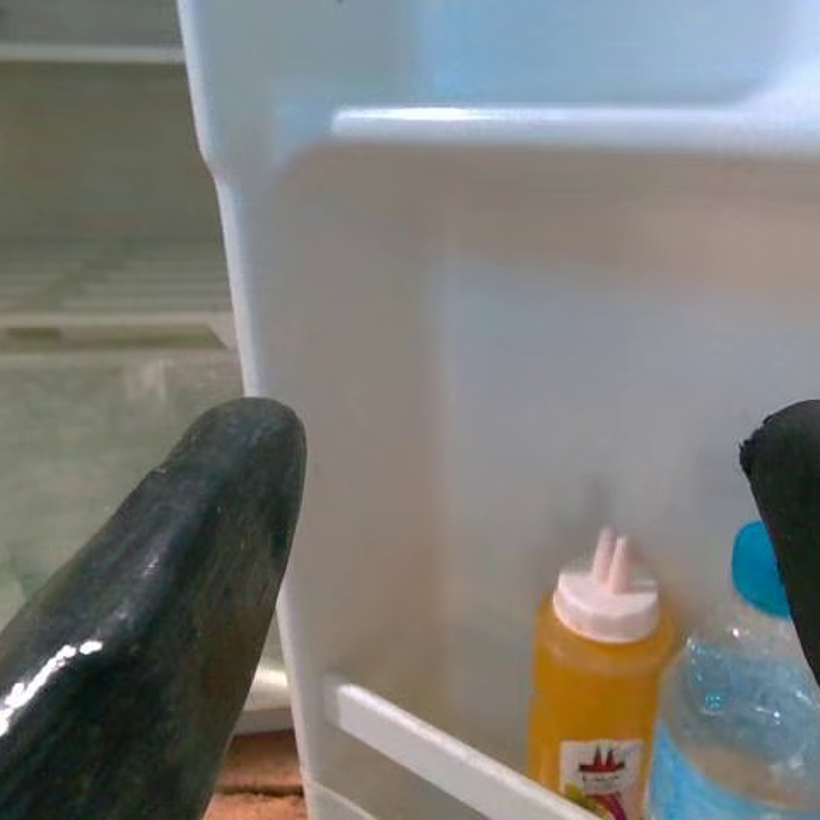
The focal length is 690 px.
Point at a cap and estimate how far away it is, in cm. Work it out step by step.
Position in the image: (607, 597)
Opposite edges: (577, 562), (646, 635)
Span in pixels = √((646 - 577)² + (635 - 562)²) = 100 px
True span ≈ 3.2 cm
Depth = focal length × true span / span in pixels = 690 × 3.2 / 100 = 22.1 cm
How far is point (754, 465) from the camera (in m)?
0.099
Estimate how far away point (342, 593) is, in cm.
24.8
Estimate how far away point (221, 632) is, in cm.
6.9
